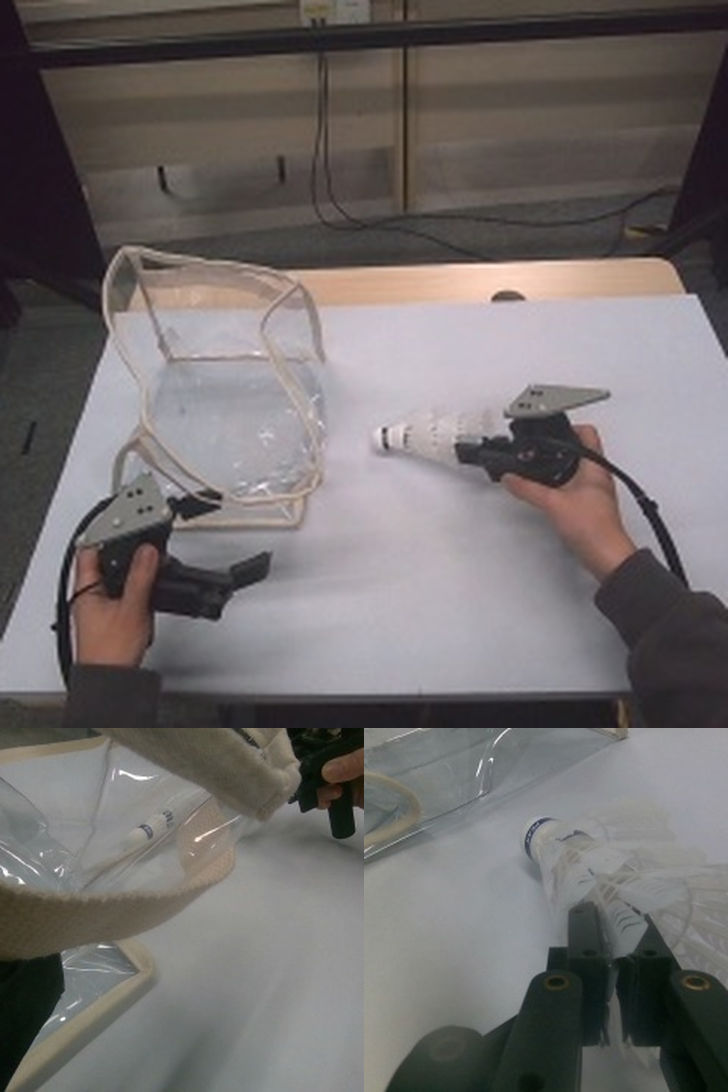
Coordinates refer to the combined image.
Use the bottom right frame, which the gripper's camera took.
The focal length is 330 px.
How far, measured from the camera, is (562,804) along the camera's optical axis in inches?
8.87

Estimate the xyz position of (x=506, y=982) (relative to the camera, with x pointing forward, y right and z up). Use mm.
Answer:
(145, -17, -31)

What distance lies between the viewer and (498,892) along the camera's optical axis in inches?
7.16

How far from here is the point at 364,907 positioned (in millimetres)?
196

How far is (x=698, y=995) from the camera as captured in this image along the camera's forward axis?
6.4cm

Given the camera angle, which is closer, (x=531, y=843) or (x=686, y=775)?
(x=531, y=843)

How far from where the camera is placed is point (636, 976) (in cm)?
7.7

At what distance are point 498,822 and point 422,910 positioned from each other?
3.13 inches

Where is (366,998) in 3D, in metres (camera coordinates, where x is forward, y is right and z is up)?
(0.155, -0.081, -0.040)

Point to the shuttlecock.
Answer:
[650,895]

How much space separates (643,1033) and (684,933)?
0.199 feet

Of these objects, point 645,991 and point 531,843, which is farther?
point 531,843

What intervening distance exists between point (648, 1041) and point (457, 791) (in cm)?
23.4

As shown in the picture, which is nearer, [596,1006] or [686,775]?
[596,1006]

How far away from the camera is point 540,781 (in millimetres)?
250

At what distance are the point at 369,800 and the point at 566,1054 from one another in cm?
28.5

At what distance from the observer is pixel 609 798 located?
0.219m

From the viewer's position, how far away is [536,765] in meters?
0.267
